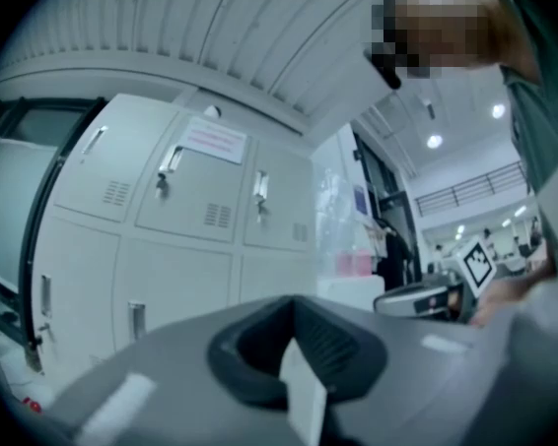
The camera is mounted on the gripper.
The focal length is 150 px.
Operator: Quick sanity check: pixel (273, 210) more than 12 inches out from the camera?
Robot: Yes
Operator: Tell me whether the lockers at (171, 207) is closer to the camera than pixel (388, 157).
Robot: Yes
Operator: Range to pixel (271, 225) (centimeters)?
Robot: Close to 49 centimeters.
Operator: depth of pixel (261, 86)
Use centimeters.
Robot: Around 113 centimeters.
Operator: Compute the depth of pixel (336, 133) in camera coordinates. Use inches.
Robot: Around 78 inches.
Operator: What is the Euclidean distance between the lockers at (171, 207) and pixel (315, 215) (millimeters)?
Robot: ~510 millimeters
